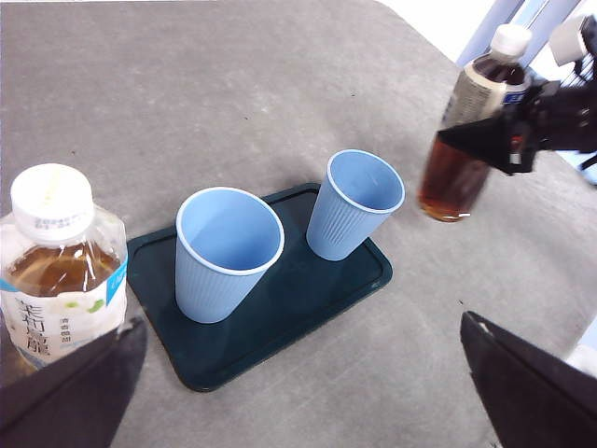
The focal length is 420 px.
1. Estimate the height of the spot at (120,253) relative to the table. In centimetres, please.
Roughly 17.0cm.
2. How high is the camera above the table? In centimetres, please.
Roughly 37.0cm.
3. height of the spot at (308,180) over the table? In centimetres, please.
Roughly 0.0cm.
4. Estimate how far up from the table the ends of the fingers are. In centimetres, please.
Roughly 26.3cm.
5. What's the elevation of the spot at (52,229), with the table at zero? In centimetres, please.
Roughly 20.1cm.
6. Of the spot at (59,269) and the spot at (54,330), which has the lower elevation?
The spot at (54,330).
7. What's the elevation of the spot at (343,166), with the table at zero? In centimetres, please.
Roughly 9.5cm.
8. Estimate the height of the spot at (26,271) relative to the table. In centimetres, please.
Roughly 17.5cm.
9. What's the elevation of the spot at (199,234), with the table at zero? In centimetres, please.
Roughly 7.2cm.
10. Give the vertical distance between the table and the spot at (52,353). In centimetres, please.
Roughly 10.9cm.
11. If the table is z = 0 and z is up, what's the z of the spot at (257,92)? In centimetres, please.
Roughly 0.0cm.
